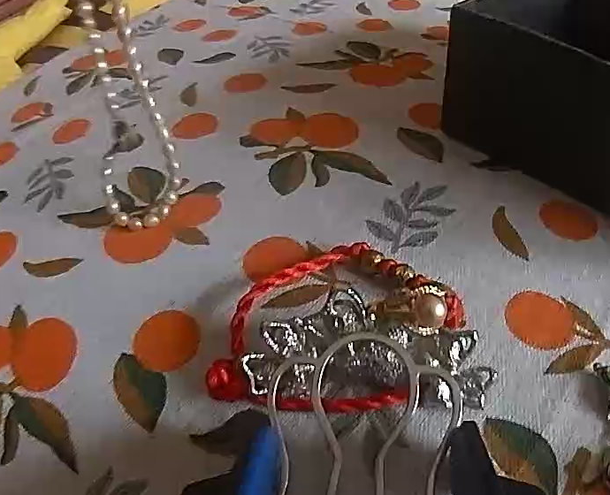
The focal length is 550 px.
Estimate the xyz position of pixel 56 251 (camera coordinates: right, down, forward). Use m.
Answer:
(-0.092, 0.000, 0.186)

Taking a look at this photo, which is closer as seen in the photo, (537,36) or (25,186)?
(537,36)

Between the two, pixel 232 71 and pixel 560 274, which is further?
pixel 232 71

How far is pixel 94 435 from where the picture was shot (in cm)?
13.3

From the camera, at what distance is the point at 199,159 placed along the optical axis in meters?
0.215

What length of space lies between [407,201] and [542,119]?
57 millimetres

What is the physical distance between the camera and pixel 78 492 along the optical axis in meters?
0.121

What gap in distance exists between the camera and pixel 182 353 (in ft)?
0.492

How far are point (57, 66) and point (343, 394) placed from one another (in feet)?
0.948

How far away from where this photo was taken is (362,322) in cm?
14.0

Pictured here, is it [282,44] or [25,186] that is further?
[282,44]

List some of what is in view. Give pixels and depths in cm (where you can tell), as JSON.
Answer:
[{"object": "red braided cord bracelet", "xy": [277, 283]}, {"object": "silver metal hair comb", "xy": [356, 378], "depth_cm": 13.7}]

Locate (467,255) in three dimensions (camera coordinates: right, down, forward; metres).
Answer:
(0.051, 0.002, 0.167)

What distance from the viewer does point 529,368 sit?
136mm

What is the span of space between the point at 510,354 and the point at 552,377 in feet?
0.045

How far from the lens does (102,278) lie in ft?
0.569

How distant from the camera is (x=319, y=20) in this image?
31.4 centimetres

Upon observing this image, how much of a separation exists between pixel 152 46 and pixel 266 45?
0.074 meters
